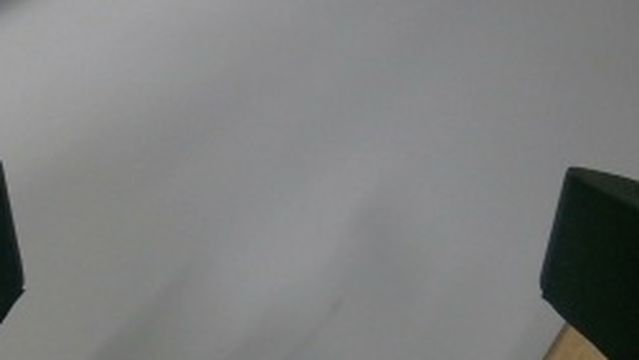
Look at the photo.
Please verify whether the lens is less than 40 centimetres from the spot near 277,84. Yes.
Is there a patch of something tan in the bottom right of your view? Yes, a small tan patch shows in the bottom right corner.
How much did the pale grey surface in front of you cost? I can't tell what it cost from this photo.
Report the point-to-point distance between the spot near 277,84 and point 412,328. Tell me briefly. That's roughly 8.6 centimetres.
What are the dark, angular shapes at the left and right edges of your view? My gripper's fingers
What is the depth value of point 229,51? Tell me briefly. 18.3 centimetres, roughly.
